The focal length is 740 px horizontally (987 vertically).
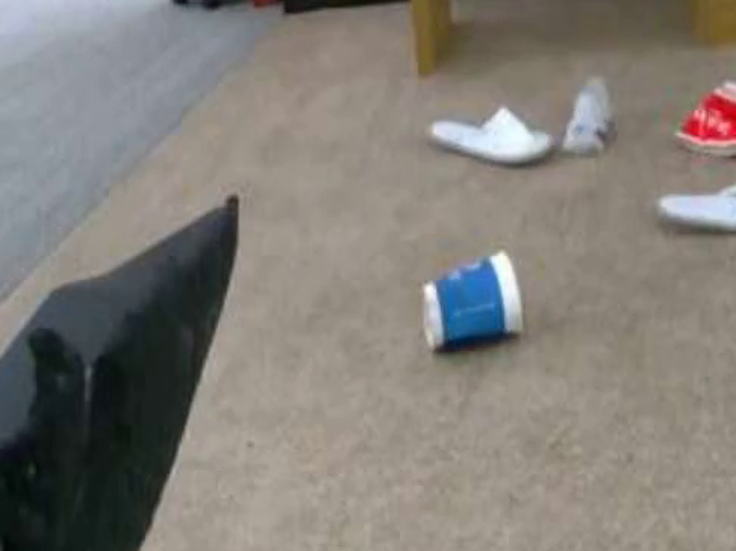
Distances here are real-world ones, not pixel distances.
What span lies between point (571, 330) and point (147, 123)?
1241 millimetres

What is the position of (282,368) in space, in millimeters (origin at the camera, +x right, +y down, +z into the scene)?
(-102, 87, 956)

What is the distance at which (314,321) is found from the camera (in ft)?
3.348

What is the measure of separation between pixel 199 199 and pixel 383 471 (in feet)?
2.456

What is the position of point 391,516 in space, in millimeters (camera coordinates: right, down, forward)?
(26, 177, 731)

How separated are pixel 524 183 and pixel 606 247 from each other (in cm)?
22.4

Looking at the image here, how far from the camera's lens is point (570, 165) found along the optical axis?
1.225 metres

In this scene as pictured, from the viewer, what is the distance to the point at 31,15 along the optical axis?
3.045 metres

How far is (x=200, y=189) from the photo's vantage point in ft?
4.690

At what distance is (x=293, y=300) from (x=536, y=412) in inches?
16.01

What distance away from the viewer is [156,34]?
8.108 ft

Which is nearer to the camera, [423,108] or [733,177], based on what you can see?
[733,177]

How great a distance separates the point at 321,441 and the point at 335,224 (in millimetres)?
430

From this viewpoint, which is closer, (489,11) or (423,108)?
(423,108)

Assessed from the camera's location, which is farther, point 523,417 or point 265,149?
point 265,149

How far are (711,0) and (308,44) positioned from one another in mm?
1066

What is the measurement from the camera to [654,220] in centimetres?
104.6

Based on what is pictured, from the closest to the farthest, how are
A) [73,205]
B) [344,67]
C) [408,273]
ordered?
[408,273]
[73,205]
[344,67]

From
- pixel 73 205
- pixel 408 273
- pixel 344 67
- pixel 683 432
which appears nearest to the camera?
pixel 683 432

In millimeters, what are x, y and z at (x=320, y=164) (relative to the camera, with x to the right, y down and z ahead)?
(-83, -158, 1427)

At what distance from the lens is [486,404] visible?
2.698 ft

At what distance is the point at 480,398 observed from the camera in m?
0.833

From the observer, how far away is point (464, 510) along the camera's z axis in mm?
717
